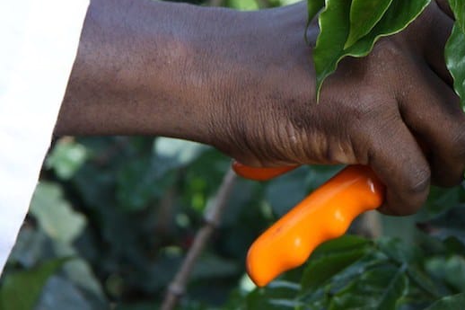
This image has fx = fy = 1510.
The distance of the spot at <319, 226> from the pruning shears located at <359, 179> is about 27 mm.
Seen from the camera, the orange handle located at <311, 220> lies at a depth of 600 mm.
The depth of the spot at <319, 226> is 602 mm.
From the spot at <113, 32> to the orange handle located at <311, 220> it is 113 mm.
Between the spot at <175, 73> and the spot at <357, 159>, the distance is 82 mm.
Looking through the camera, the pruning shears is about 614 mm away.
